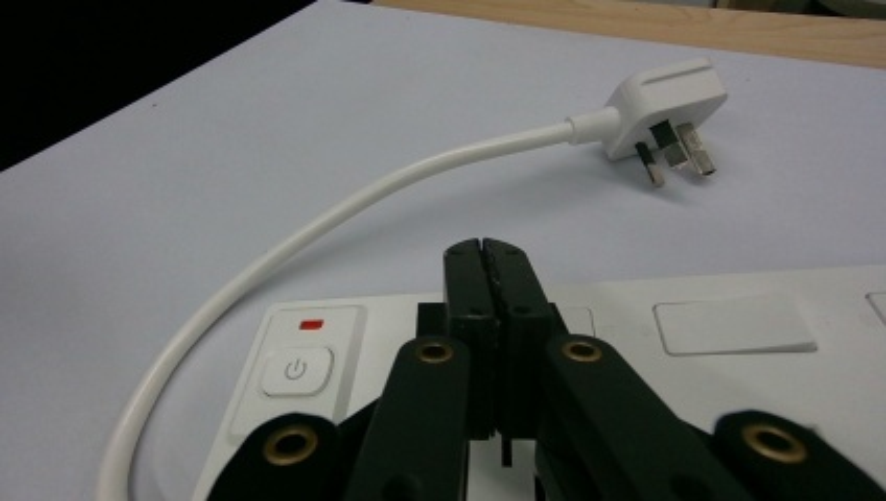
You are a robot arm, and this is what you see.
farther from camera: the power button or the plug? Reply in plain English. The farther one is the plug.
To grasp the power button, what opening width is needed? Reply in plain English. Maybe 12 mm.
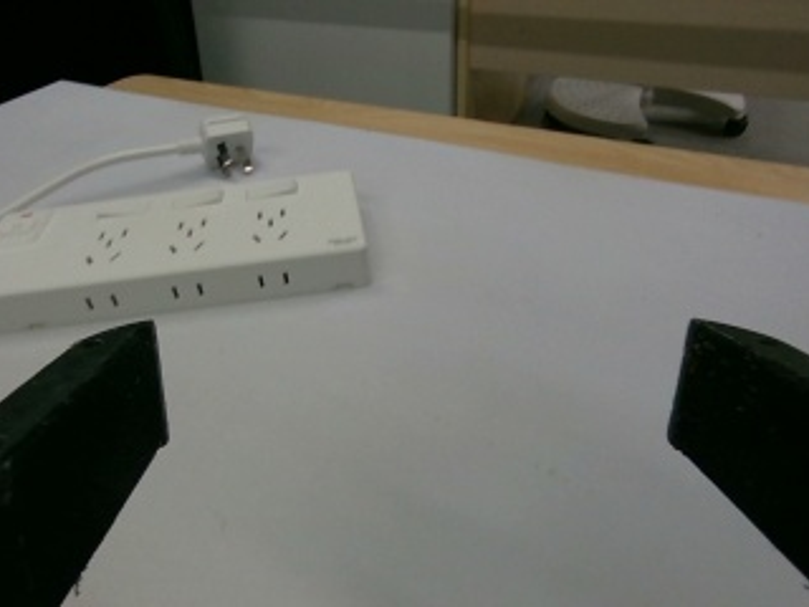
To grasp the plug at (223, 130), what opening width is needed? Reply in plain English. Maybe 36 mm.
